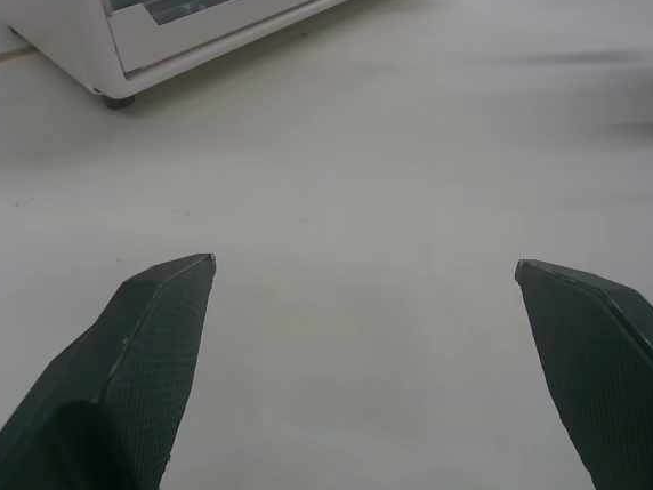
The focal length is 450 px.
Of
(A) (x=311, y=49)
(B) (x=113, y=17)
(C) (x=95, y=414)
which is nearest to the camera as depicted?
(C) (x=95, y=414)

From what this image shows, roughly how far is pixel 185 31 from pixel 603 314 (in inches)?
9.09

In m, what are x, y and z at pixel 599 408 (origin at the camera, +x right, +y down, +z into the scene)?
(0.043, 0.026, 0.069)

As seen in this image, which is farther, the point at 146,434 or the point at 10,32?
the point at 10,32

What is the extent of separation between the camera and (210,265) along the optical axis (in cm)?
10.1

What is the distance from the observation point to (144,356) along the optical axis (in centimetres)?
6.6

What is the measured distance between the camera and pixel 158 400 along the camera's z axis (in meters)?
0.070

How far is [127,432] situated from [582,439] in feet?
0.233

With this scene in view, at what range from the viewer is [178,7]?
0.225 meters

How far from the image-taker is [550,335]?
0.280ft

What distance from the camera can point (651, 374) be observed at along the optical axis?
60 mm

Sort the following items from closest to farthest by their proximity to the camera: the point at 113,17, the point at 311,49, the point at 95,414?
the point at 95,414 < the point at 113,17 < the point at 311,49

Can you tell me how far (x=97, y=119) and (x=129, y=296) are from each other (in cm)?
20.1

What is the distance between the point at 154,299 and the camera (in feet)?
0.231

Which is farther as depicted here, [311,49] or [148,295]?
[311,49]

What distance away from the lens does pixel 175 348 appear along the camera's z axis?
77 mm

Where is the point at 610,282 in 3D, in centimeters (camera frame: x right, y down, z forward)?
(5.0, 0.7, 7.7)

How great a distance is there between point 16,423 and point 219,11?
0.766 ft

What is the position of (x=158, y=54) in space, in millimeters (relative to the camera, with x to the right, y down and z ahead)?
(-84, -95, 225)

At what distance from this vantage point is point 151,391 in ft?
0.224

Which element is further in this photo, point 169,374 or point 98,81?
point 98,81

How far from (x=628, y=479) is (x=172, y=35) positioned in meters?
0.245
